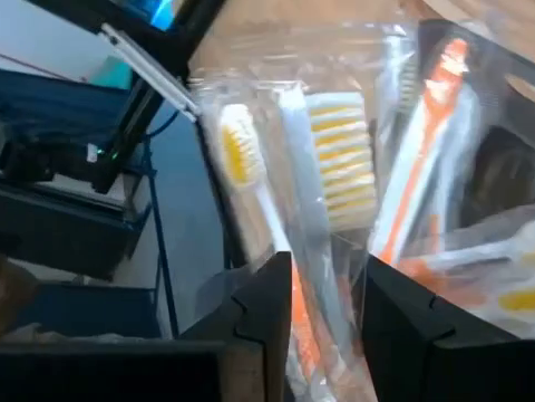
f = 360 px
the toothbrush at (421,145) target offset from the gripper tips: 3.5 cm right; 3.0 cm up; 2.9 cm forward
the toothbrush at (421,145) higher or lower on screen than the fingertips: higher
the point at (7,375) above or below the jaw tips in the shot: below
